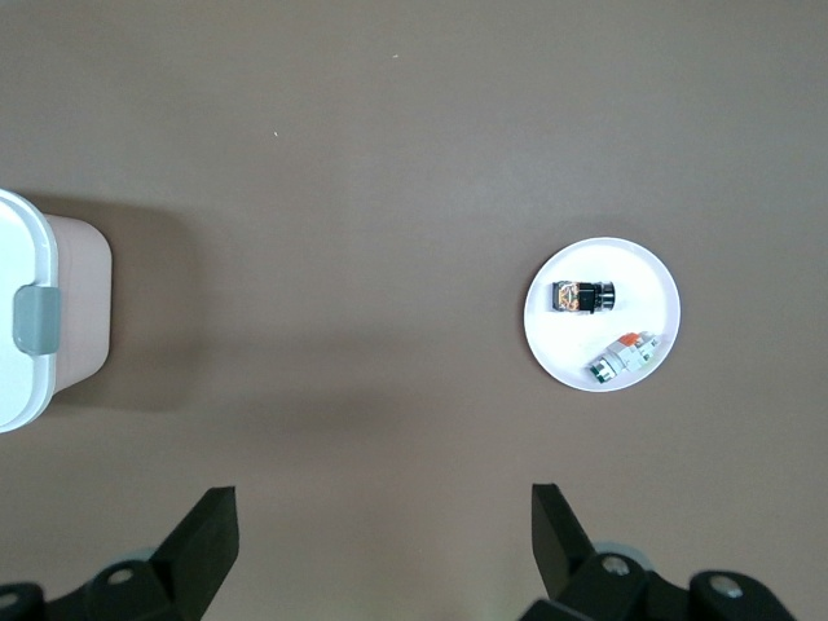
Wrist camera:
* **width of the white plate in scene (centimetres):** 18.5
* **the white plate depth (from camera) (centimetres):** 60.9
